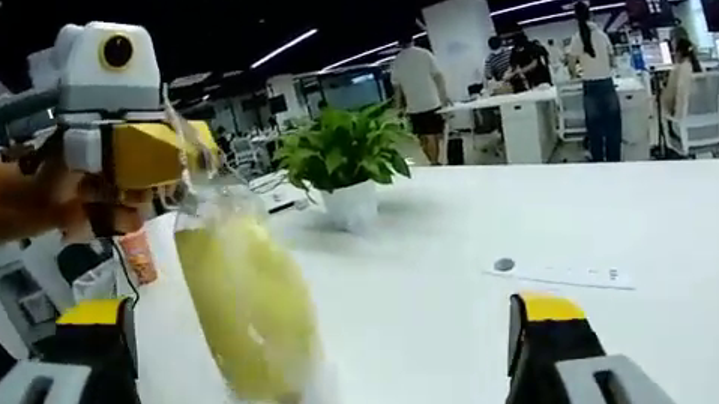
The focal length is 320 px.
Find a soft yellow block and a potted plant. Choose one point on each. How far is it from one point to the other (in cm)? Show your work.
Soft yellow block: at (245, 310), depth ≈ 9.1 cm
Potted plant: at (342, 158), depth ≈ 76.2 cm
Offset across the image ≈ 9.1 cm
Depth offset = 76.2 - 9.1 = 67.1 cm
Total distance = √(offset across the image² + depth offset²) = √(9.1² + 67.1²) = 67.7 cm
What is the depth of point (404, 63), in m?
3.105
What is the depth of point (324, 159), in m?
0.777
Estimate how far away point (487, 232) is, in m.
0.608
